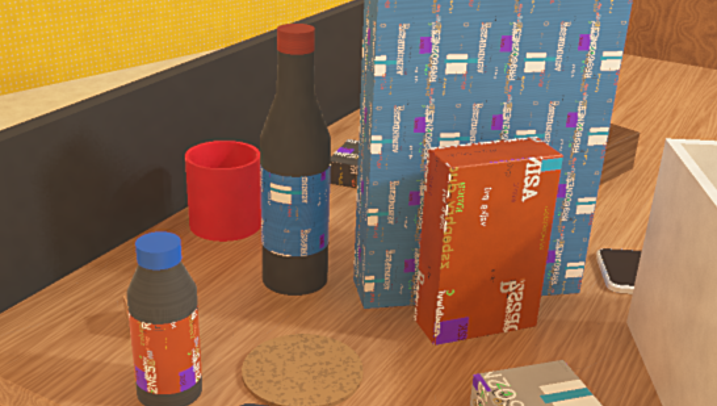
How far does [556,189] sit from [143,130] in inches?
16.55

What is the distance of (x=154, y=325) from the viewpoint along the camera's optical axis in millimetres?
593

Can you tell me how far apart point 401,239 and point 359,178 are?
0.211 ft

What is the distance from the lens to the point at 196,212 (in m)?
0.854

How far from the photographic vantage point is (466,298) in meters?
0.701

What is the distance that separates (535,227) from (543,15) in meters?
0.164

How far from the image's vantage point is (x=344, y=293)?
30.67 inches

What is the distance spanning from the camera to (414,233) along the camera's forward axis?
733mm

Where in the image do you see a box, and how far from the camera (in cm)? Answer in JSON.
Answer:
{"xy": [479, 90], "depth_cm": 68.7}

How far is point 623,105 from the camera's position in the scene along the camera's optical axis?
50.00 inches

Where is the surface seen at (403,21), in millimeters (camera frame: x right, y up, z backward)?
(33, 134, -651)

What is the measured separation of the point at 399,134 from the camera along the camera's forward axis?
0.691 meters

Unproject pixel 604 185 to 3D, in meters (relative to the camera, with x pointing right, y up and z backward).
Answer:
(0.285, 0.020, -1.012)

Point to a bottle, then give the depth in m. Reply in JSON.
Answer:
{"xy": [164, 325], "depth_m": 0.594}

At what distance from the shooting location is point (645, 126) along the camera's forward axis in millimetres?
1194

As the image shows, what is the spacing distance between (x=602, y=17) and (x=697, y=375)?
27.8cm
